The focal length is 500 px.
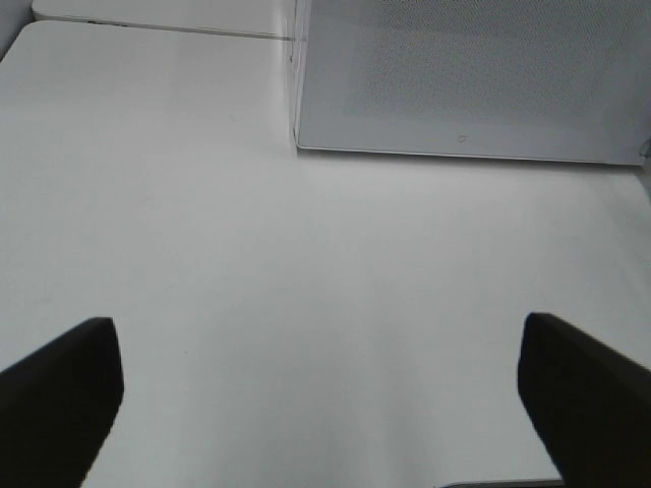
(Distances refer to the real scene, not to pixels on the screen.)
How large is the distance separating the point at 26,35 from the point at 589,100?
0.646m

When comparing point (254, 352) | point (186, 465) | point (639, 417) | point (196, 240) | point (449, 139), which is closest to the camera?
point (639, 417)

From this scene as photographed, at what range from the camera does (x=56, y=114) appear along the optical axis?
0.537m

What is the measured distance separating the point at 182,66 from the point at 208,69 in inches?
1.21

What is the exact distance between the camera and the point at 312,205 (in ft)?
1.575

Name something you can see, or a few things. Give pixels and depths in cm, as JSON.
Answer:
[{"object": "bench", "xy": [304, 255], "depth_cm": 44.1}]

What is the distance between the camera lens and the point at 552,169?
541 mm

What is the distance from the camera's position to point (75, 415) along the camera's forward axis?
0.327 feet

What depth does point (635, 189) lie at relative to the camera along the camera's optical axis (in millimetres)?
529

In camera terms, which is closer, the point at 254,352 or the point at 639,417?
the point at 639,417

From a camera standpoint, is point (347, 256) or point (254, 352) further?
point (347, 256)

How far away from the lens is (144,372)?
361 mm

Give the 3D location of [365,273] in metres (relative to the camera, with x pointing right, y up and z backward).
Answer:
(0.036, -0.045, -0.433)

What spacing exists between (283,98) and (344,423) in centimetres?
37.7

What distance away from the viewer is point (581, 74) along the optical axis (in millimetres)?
446

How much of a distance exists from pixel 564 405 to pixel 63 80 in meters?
0.616

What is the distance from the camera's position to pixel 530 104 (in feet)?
1.542

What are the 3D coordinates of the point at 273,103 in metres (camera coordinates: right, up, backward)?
(-0.058, 0.137, -0.580)
